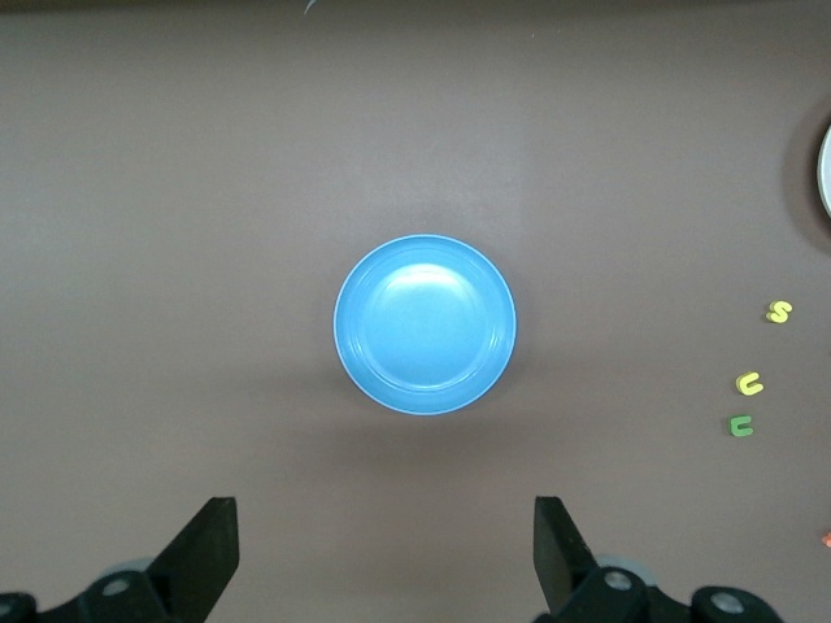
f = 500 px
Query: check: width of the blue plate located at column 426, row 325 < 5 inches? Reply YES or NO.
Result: NO.
